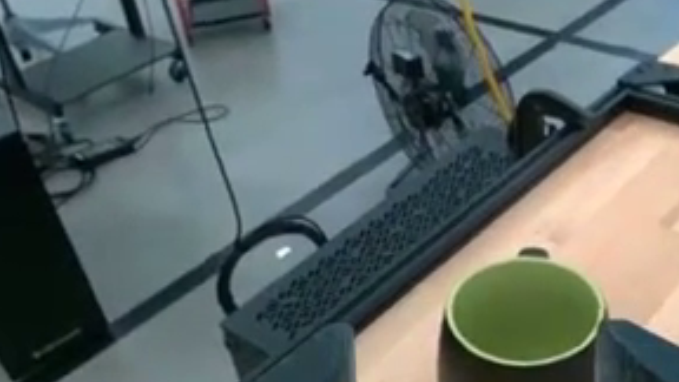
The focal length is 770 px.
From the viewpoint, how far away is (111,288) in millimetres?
2080

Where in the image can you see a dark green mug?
(519, 359)

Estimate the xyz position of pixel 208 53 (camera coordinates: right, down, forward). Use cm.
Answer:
(-54.6, -58.4, 331.4)

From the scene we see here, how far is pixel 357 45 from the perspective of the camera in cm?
316.5

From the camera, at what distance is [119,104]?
9.962 ft

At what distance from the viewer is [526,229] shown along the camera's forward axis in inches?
25.01

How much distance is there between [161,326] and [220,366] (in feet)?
0.771

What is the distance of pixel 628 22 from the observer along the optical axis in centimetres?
313.9

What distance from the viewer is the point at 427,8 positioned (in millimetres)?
1841

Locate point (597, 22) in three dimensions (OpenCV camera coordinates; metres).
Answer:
(1.099, -0.715, 3.180)

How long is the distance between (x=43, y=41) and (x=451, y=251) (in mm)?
3058

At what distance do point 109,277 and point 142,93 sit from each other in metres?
1.158

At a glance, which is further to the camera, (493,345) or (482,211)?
(482,211)

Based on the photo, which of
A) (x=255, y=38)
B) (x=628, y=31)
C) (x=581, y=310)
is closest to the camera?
(x=581, y=310)

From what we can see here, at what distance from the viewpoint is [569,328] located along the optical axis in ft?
1.376

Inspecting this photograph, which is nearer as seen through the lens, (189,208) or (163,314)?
(163,314)

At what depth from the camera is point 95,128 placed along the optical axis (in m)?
2.893
